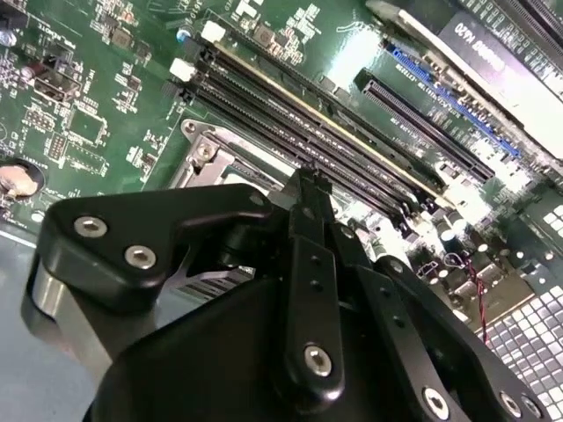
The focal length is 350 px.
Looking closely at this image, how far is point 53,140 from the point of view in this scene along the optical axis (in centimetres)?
18.2

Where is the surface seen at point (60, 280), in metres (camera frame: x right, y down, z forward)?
(-0.045, 0.015, 0.070)

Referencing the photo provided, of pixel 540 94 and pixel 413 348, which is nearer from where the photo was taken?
pixel 413 348

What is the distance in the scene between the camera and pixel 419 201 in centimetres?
19.2

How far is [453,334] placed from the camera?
93 millimetres

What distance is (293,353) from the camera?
62 mm

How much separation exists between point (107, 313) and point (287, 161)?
0.134 meters

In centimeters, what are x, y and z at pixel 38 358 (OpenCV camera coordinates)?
(-20.5, 12.7, 29.2)

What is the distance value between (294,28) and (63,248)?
132 mm

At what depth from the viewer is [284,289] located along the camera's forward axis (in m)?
0.082

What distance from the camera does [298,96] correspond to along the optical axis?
0.464 ft

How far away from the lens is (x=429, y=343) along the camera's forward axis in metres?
0.096

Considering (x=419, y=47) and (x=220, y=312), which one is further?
(x=419, y=47)

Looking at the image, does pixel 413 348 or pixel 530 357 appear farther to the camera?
pixel 530 357

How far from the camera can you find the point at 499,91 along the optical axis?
0.101 meters

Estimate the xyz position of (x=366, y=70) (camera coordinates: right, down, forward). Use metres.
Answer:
(0.041, -0.066, 0.164)

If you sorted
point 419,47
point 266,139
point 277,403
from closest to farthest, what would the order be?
point 277,403 < point 419,47 < point 266,139

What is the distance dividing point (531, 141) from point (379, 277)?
6.6 cm

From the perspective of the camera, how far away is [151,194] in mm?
91

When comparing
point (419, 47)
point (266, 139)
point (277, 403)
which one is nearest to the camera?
point (277, 403)

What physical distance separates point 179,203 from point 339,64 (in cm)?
11.0

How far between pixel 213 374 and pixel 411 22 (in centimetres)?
9.7

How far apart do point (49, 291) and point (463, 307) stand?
23.3cm
